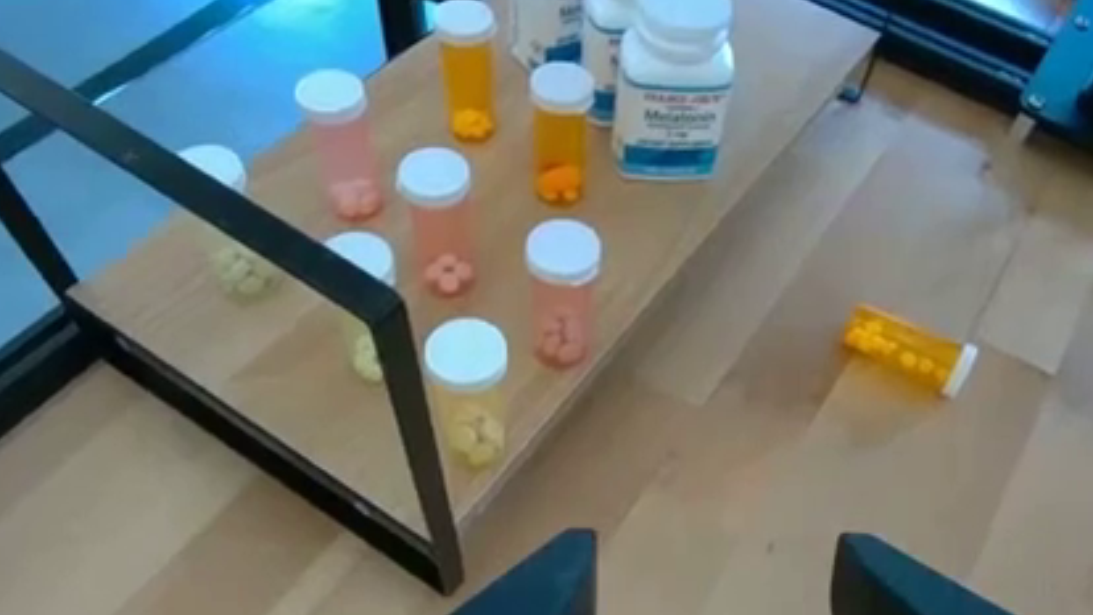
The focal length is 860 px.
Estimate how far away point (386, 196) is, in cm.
40.3
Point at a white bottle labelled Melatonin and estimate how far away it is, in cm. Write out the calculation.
Position in the image: (677, 51)
Edges: (622, 73), (732, 85)
Size in pixels = sqrt((732 - 622)^2 + (85 - 73)^2) = 111 px
Actual size: about 5.1 cm
Distance = focal length * actual size / size in pixels = 860 * 5.1 / 111 = 39.5 cm
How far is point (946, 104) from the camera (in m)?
0.57
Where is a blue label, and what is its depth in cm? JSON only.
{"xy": [653, 162], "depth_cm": 41.9}
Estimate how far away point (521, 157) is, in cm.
42.7
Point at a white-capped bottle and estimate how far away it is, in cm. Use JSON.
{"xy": [542, 17], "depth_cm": 42.5}
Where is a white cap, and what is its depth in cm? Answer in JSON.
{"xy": [465, 352], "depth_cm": 28.6}
